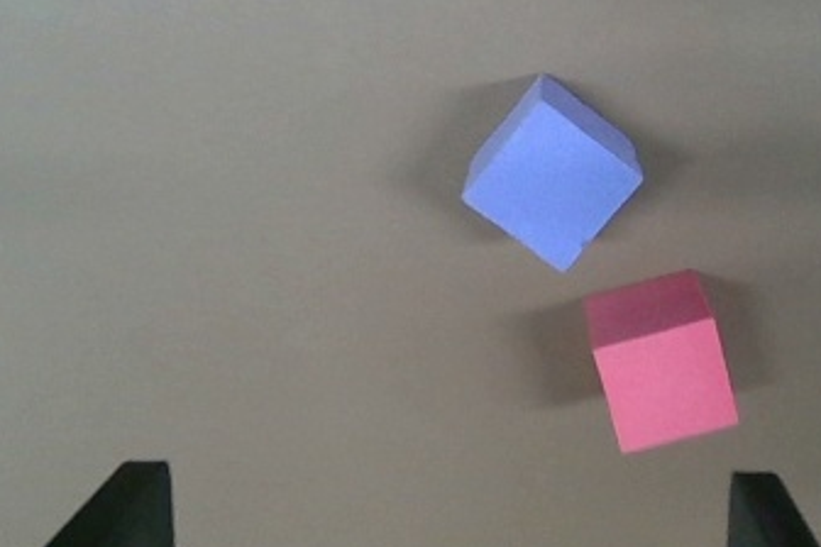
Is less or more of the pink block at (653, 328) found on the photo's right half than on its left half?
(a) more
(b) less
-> a
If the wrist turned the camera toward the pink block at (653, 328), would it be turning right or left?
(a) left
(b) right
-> b
